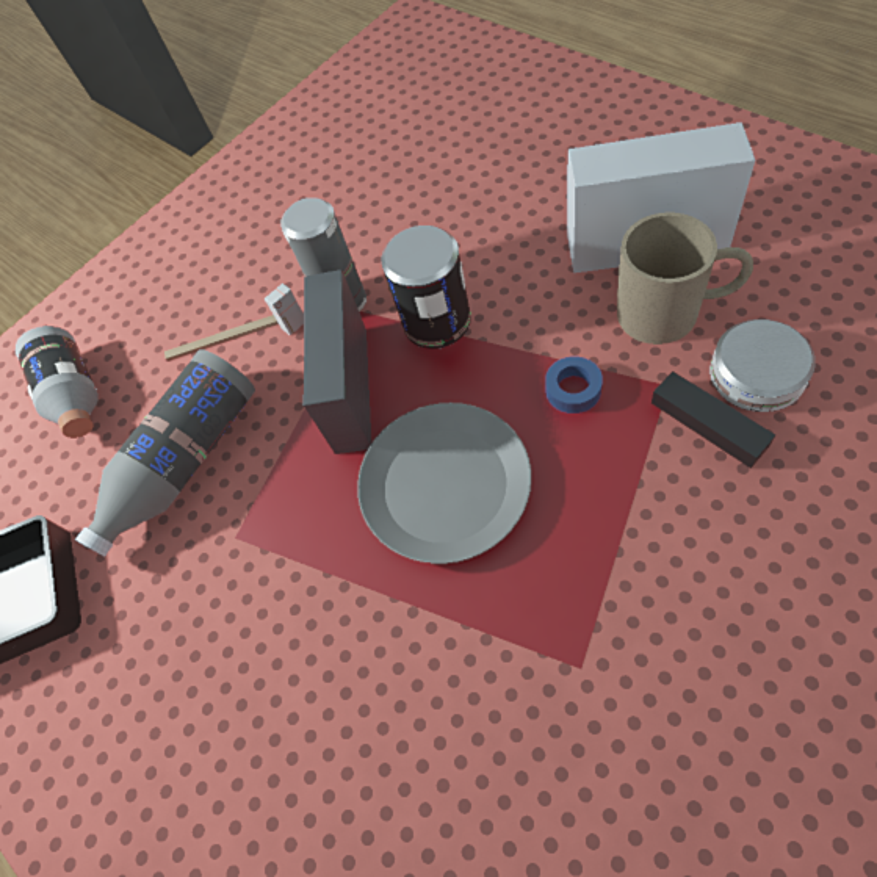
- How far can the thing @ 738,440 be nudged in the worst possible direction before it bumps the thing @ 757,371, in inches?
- Roughly 0.6 inches.
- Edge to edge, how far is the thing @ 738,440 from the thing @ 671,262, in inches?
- Roughly 1.8 inches.
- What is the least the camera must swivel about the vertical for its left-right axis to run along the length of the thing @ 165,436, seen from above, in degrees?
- Roughly 60°.
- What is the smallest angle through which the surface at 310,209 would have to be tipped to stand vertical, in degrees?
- Roughly 90°.
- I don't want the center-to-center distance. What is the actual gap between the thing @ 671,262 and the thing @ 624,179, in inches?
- Roughly 0.9 inches.
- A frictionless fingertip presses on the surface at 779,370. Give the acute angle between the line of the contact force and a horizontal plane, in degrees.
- Roughly 90°.
